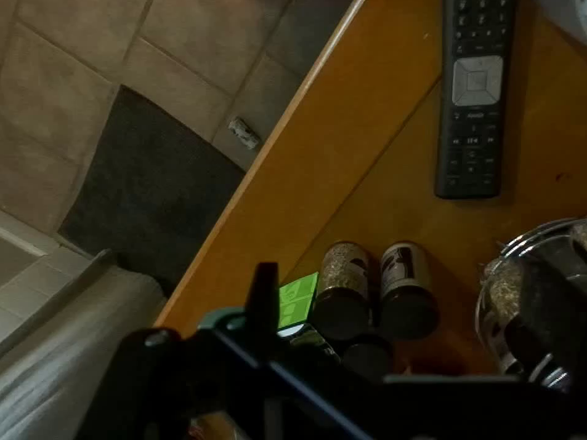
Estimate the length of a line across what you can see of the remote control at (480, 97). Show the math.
Real size ~ 4.6 cm
Opposite edges: (441, 96), (505, 99)
Size in the image = sqrt((505 - 441)**2 + (99 - 96)**2) = 64 px
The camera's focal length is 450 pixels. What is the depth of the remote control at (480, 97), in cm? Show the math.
Distance from the camera = focal length * real size / size in the image = 450 * 4.6 / 64 = 32.3 cm
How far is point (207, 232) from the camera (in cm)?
146.0
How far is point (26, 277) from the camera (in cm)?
140.2
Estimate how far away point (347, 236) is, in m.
0.430
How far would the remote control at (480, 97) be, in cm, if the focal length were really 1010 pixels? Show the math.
Distance from the camera = focal length * real size / size in the image = 1010 * 4.6 / 64 = 72.6 cm
